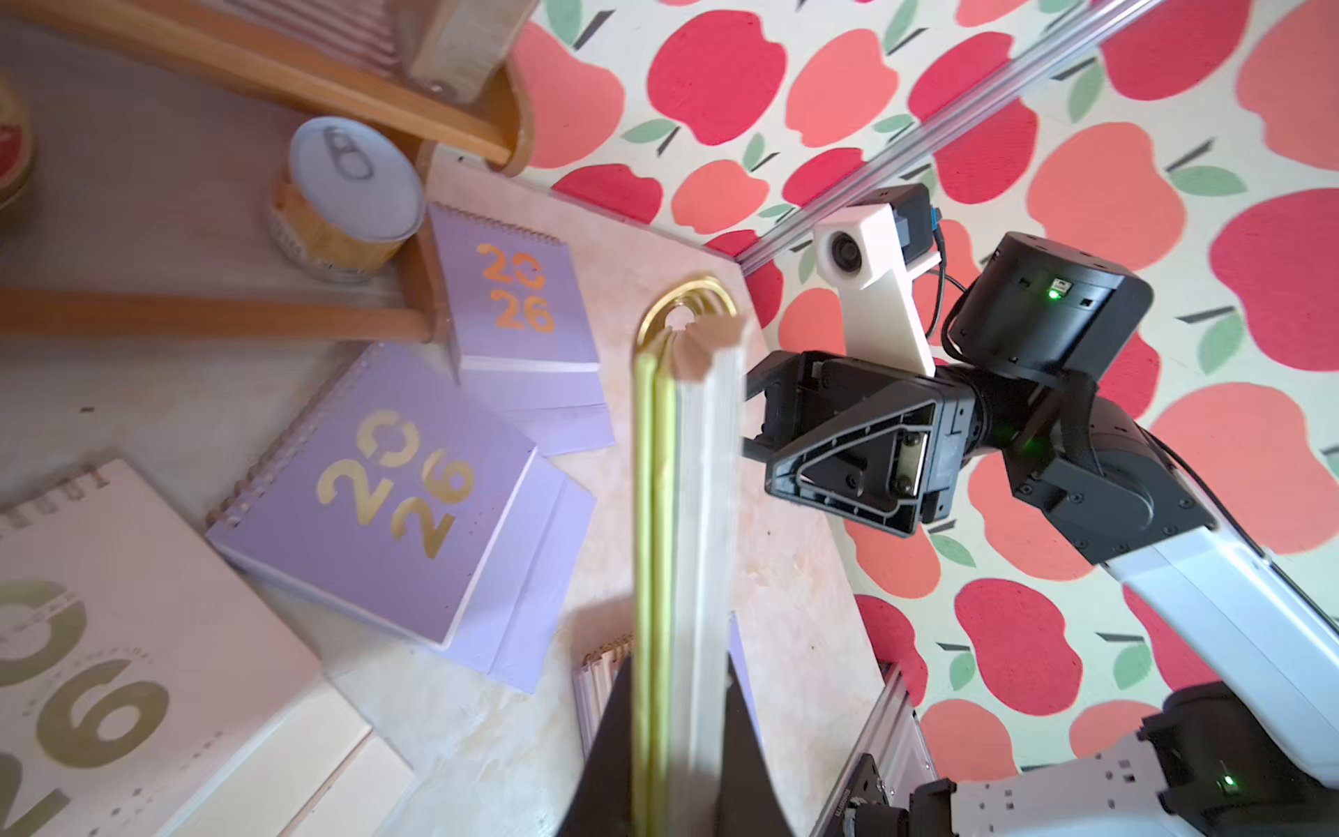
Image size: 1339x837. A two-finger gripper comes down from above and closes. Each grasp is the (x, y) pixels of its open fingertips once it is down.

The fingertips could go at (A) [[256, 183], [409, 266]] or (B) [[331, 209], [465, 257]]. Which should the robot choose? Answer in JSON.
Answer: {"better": "A", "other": "finger_hits_object"}

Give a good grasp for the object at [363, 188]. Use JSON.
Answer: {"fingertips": [[268, 156], [418, 249]]}

